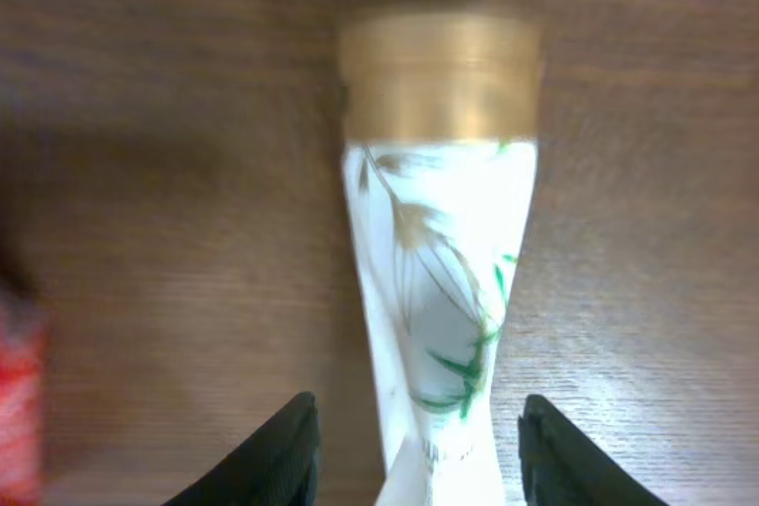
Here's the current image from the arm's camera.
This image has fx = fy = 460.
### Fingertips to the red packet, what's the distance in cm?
Distance is 13.1 centimeters.

